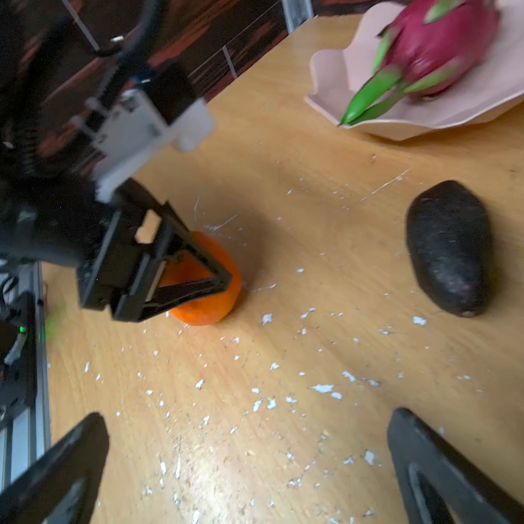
[request] How should I move — left/right, up/down — so the gripper aims at the dragon fruit at (438,37)?
[A] 17.6 centimeters to the left, 13.7 centimeters up
[B] 17.6 centimeters to the left, 13.7 centimeters down
[C] 17.6 centimeters to the right, 13.7 centimeters down
[D] 17.6 centimeters to the right, 13.7 centimeters up
[reply] [D]
[request] Find how much the dark avocado at (447,222) is above or below the end effector axis, per the wrist camera.
[A] 2.2 centimeters up
[B] 2.2 centimeters down
[reply] [A]
